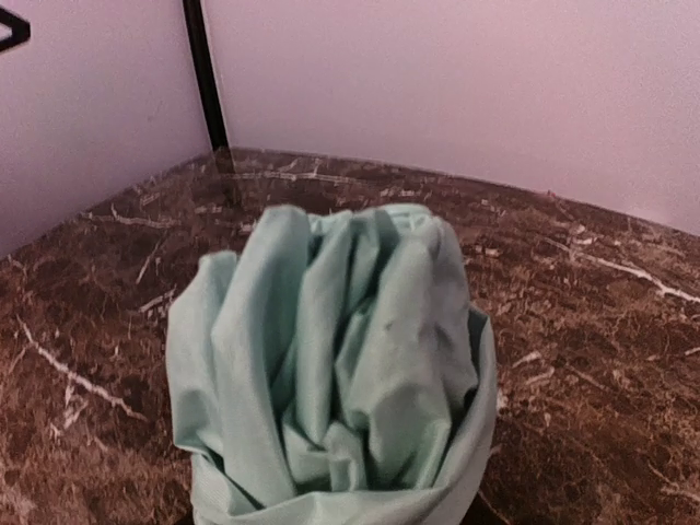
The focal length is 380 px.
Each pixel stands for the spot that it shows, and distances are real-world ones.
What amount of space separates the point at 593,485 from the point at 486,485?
0.06m

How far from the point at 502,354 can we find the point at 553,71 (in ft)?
1.18

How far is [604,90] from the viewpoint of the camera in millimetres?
336

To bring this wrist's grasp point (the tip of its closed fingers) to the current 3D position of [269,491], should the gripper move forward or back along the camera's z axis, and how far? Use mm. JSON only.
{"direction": "back", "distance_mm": 30}

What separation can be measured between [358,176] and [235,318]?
0.47 m

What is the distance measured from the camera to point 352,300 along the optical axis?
0.250 ft

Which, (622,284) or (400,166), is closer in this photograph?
(622,284)

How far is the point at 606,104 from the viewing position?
34.3 cm

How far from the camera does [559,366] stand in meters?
0.21

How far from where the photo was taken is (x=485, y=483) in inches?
6.11

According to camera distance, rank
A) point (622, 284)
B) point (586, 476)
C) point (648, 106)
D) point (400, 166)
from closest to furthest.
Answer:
point (586, 476) → point (622, 284) → point (648, 106) → point (400, 166)

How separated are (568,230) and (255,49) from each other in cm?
62.8

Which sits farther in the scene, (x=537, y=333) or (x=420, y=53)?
(x=420, y=53)

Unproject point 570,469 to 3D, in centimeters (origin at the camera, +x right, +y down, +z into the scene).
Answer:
(12.0, 10.7, 14.9)

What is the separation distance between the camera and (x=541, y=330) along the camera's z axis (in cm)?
23.7

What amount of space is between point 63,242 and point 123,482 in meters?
0.57

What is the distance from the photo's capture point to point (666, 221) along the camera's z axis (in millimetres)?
348

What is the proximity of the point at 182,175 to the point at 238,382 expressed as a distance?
669 mm

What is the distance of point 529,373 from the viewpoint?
20.9 centimetres

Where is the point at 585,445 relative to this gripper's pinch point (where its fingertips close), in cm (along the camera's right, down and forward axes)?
(13.5, 4.8, 6.5)

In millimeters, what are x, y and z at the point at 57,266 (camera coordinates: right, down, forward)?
(-381, 4, 407)

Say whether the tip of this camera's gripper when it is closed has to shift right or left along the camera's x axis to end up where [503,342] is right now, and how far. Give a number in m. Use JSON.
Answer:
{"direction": "right", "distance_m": 0.111}

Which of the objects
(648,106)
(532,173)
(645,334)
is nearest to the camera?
(645,334)

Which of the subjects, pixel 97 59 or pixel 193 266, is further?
pixel 97 59

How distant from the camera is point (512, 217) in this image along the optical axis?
1.238 ft

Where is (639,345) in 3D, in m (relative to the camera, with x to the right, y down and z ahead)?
(0.216, 0.059, 0.206)

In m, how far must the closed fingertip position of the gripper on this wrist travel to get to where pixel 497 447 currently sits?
0.12
